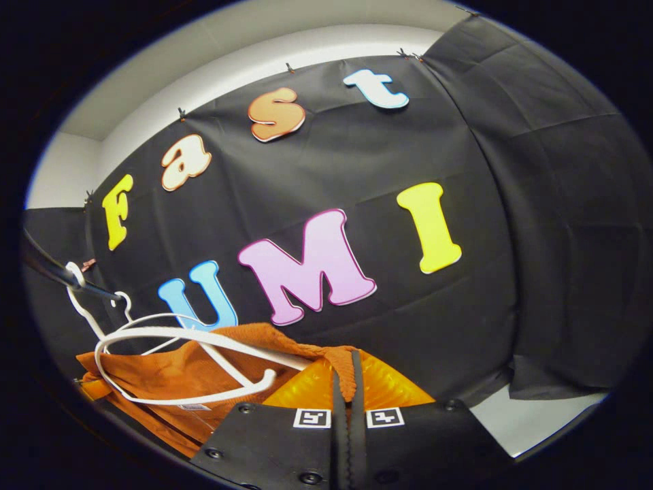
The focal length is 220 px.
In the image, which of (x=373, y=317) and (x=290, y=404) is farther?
(x=373, y=317)

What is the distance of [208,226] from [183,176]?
25.8cm

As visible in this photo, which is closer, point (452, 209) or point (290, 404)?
point (290, 404)

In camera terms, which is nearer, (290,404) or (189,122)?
(290,404)

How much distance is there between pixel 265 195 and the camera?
25.36 inches

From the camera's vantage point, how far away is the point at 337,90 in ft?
2.09

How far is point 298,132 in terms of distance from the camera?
641 millimetres

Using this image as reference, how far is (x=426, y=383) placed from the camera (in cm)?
65.0

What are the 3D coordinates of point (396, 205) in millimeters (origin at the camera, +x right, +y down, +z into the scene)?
(213, -141, 640)

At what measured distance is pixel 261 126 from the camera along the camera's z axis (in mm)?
642

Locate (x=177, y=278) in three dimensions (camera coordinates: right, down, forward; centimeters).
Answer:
(-53.8, 13.1, 64.4)

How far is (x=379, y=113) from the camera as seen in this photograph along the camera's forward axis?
63.7 centimetres

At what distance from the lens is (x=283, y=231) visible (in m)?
0.64

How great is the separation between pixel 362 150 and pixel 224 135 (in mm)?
509

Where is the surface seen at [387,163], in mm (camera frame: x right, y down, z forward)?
(190, -298, 638)

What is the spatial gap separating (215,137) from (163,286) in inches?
25.74

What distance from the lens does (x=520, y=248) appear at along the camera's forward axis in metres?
0.61

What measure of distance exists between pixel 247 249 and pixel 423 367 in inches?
31.00

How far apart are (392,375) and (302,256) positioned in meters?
0.56

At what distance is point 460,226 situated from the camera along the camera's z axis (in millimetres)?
637

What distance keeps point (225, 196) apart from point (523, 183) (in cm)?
108.1
